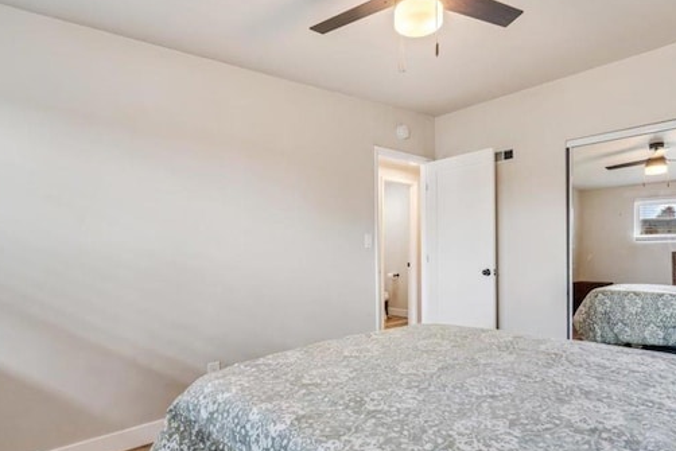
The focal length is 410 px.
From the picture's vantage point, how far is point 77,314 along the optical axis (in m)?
2.33

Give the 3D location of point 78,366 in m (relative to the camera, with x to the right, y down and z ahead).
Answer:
(-1.48, 0.81, 2.31)

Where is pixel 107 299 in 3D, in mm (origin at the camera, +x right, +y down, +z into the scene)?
(-1368, 444, 2421)

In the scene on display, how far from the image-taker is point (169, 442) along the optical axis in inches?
52.8

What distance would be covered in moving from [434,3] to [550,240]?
2.37 meters

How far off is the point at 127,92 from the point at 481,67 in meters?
2.41

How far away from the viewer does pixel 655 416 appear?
96 centimetres

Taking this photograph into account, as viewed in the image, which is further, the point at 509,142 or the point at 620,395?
the point at 509,142

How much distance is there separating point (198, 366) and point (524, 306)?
8.68 feet

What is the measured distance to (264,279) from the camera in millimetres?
3023

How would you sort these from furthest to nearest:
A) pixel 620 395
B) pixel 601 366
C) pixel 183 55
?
pixel 183 55 → pixel 601 366 → pixel 620 395

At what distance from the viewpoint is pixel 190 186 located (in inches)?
108

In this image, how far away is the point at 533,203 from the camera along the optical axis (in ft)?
11.2

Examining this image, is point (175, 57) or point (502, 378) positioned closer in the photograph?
point (502, 378)

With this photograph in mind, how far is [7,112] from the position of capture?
222 centimetres

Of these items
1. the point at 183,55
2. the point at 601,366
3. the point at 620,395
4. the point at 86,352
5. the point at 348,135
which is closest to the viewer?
the point at 620,395

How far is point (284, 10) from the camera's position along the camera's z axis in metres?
2.30

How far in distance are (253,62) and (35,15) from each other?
122 cm

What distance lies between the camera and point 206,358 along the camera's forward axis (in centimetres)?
272

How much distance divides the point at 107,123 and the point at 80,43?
455 mm

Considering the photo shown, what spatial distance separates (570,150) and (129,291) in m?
3.36

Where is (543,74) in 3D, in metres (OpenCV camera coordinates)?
(1.59, -1.16, 3.16)

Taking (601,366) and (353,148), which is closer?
(601,366)
